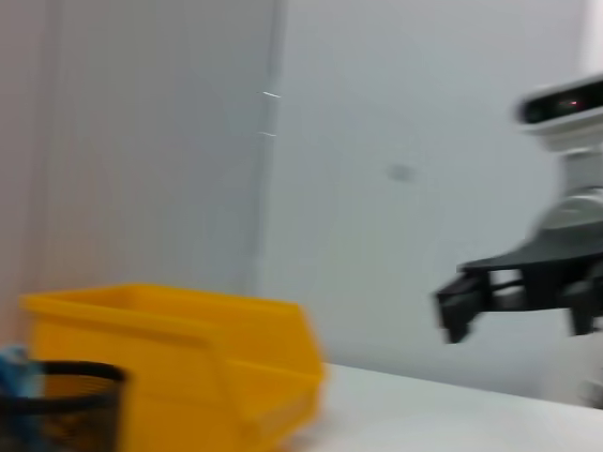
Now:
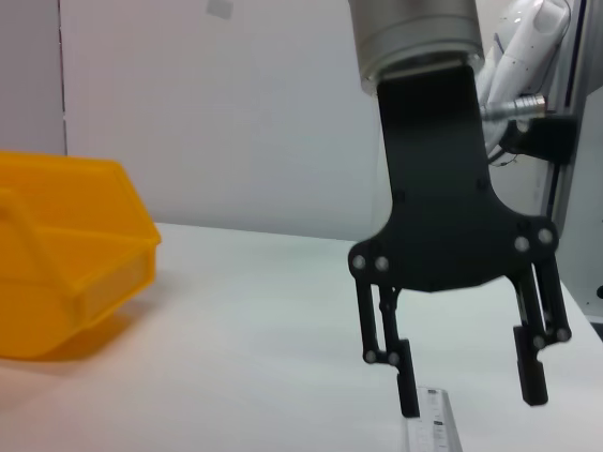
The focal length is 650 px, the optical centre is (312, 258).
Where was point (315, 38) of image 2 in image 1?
[488, 200]
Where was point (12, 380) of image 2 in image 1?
out of view
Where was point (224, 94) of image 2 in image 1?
[397, 248]
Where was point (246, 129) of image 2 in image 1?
[416, 280]
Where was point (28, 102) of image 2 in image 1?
[229, 248]
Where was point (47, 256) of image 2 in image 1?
[229, 382]
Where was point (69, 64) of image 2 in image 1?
[265, 217]
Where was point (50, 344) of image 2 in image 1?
out of view
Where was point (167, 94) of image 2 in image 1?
[346, 246]
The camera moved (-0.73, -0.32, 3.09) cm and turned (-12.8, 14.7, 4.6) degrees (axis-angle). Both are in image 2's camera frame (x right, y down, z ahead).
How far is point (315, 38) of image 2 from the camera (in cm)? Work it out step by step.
Same point in image 1: (488, 200)
Lens distortion: small
Without the rotation = (488, 200) rotated by (12.8, -14.7, -4.6) degrees = (310, 45)
Disparity in y = 45 - 38 = 7 px, too small to triangulate
Depth by eye ≈ 77.4 cm
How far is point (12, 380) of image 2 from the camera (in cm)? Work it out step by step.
Same point in image 1: out of view, so can't triangulate
Depth by eye ≈ 41.8 cm
